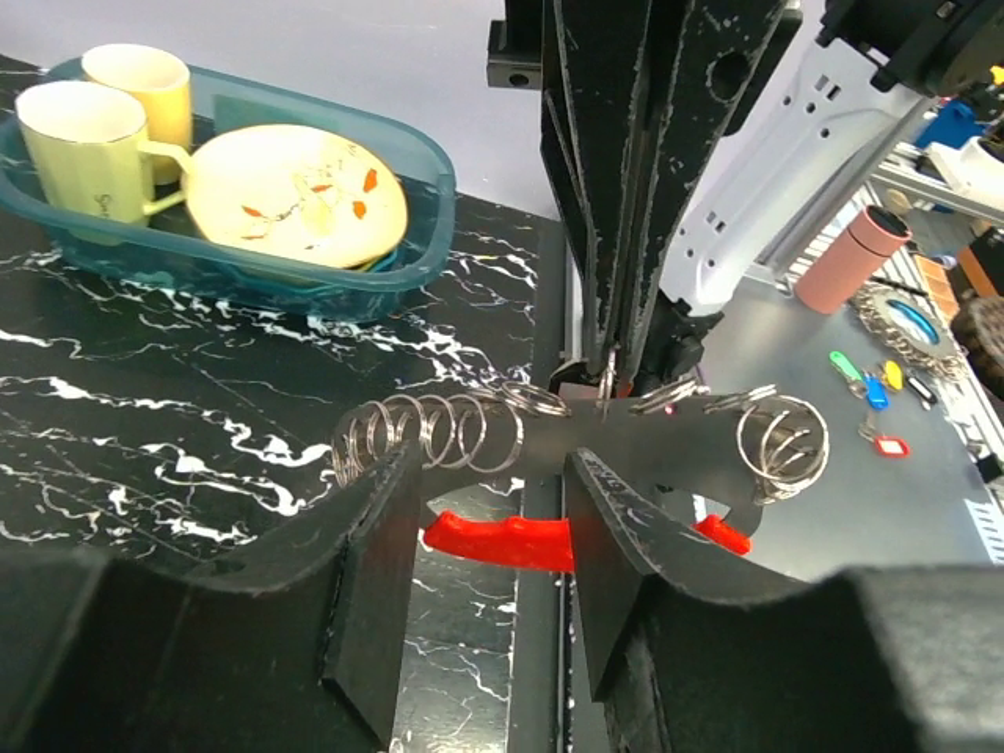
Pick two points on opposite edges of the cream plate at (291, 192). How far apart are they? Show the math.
True size ≈ 19.4 cm
Edge pixels: (190, 171), (407, 214)
Size in pixels = √((407 − 190)² + (214 − 171)²) = 221 px
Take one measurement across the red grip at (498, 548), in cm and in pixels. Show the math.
True size ≈ 1.6 cm
Edge pixels: (498, 564), (500, 522)
Size in pixels = √((500 − 498)² + (564 − 522)²) = 42 px
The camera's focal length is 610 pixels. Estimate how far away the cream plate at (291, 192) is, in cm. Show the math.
Distance from the camera = focal length × true size / size in pixels = 610 × 19.4 / 221 = 53.5 cm
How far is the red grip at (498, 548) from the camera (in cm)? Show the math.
Distance from the camera = focal length × true size / size in pixels = 610 × 1.6 / 42 = 23.2 cm
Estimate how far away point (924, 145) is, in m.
1.25
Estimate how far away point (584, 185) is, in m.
0.14
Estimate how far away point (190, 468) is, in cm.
44.1
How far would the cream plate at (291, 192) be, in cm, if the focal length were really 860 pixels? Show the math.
Distance from the camera = focal length × true size / size in pixels = 860 × 19.4 / 221 = 75.5 cm
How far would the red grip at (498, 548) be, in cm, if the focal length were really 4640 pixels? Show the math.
Distance from the camera = focal length × true size / size in pixels = 4640 × 1.6 / 42 = 176.8 cm
